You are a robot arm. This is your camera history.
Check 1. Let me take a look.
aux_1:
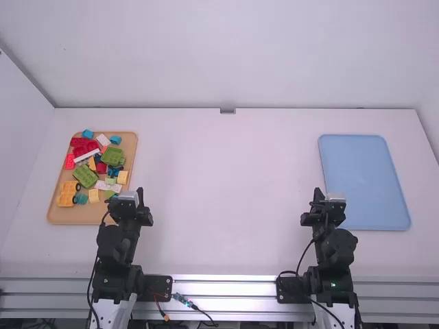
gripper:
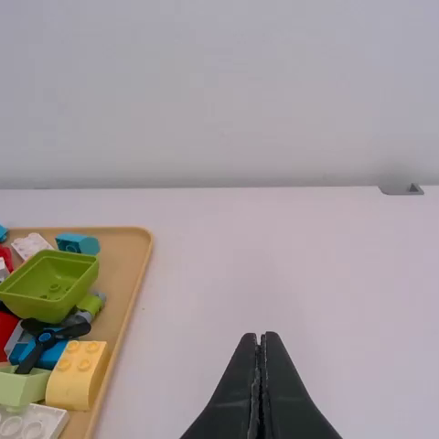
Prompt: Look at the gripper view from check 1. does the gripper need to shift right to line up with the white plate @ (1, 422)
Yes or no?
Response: No.

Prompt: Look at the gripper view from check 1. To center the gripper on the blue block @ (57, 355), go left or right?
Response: left

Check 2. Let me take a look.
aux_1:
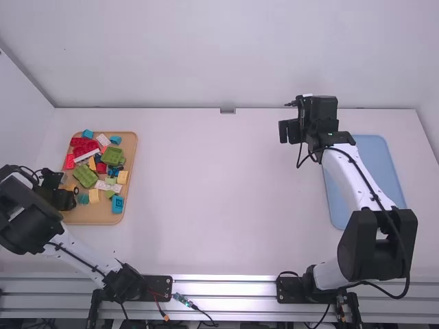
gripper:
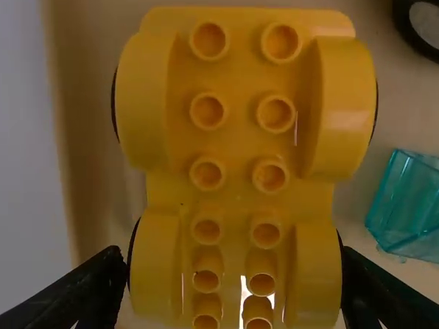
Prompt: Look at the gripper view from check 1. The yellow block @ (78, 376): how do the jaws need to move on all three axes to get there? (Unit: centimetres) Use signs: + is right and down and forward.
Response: (-13.4, +14.8, +11.8)

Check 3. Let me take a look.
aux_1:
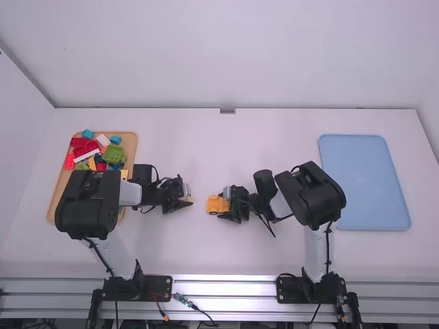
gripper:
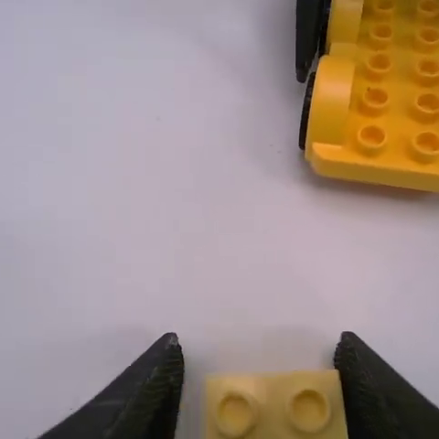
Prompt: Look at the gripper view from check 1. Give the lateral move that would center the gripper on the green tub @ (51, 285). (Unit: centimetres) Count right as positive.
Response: -19.4

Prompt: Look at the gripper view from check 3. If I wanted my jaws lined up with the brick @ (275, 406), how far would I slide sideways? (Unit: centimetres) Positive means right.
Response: +0.4

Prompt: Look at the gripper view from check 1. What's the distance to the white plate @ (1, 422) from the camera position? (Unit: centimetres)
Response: 24.0

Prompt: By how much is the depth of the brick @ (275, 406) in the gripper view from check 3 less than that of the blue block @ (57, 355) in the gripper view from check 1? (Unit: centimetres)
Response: 20.1

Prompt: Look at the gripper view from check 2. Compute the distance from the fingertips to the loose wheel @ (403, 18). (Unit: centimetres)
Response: 8.9

